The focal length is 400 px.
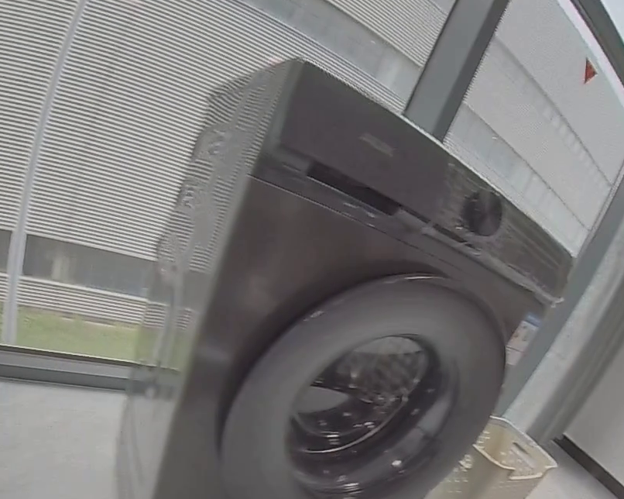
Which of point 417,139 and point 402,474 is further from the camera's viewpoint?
point 402,474

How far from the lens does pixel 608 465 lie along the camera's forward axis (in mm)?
1992

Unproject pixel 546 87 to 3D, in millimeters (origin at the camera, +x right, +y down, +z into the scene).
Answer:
(921, -704, 1516)

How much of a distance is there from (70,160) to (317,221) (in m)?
0.829

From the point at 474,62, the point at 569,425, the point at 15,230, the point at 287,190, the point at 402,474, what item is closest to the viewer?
the point at 287,190

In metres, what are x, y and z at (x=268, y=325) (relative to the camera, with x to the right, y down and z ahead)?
(-0.049, 0.083, 0.445)

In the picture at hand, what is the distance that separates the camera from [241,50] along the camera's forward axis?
1060 mm

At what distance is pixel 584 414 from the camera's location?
7.371 ft

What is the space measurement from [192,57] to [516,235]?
877 mm

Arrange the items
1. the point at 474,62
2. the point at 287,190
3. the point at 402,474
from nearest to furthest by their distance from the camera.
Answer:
the point at 287,190 → the point at 402,474 → the point at 474,62

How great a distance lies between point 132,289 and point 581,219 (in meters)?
2.102

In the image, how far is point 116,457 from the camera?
2.463 feet

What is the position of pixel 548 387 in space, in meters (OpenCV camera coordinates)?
(1.319, 0.680, 1.931)

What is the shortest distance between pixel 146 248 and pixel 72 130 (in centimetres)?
36.9

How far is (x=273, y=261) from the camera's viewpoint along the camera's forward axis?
1.392ft

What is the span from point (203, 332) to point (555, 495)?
6.717 feet

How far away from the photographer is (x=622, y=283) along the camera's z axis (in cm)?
188.5

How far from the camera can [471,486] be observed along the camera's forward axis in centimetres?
85.8

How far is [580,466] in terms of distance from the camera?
208.2 cm

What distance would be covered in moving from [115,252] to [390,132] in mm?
892

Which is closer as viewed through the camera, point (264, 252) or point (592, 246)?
point (264, 252)

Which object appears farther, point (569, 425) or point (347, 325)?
point (569, 425)

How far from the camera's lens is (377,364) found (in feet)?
2.040
